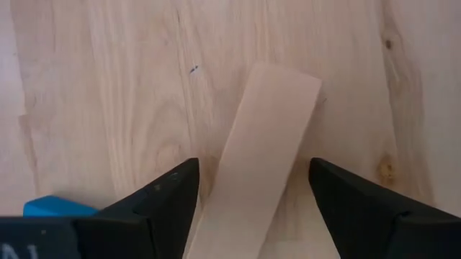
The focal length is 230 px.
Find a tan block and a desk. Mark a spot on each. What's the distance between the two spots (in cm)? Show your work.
Tan block: at (261, 158), depth ≈ 10.3 cm
Desk: at (108, 85), depth ≈ 11.3 cm
Offset across the image ≈ 8.1 cm
Depth offset = 11.3 - 10.3 = 1.0 cm
Total distance = √(offset across the image² + depth offset²) = √(8.1² + 1.0²) = 8.2 cm
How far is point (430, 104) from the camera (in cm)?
9.1
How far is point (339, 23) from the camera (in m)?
0.095
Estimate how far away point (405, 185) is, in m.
0.093
